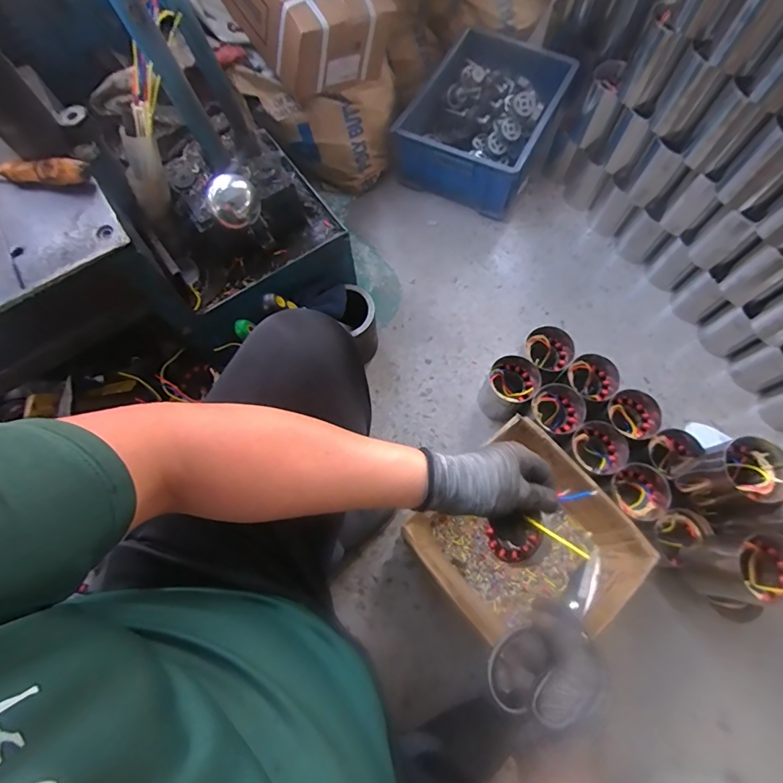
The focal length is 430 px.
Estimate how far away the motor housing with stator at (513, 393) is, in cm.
85.9
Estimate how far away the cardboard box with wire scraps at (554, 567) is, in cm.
74.1
